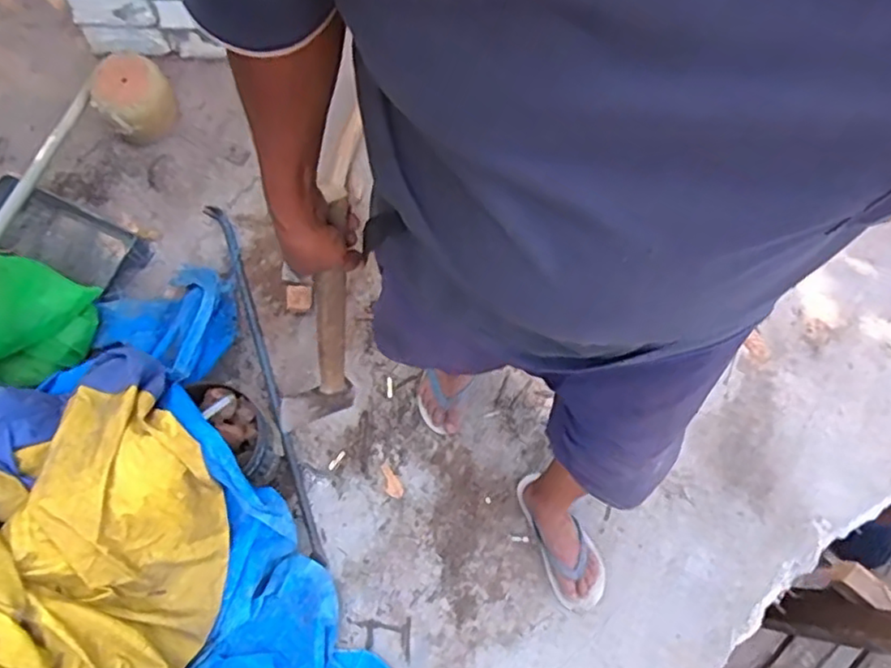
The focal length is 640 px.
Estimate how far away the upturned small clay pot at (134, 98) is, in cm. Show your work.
Edges: (134, 53), (134, 142)
True span ≈ 19.7 cm
Apparent span = 142 − 53 = 89 px
Distance from the camera = focal length × true span ÷ apparent span = 640 × 19.7 ÷ 89 = 141.7 cm
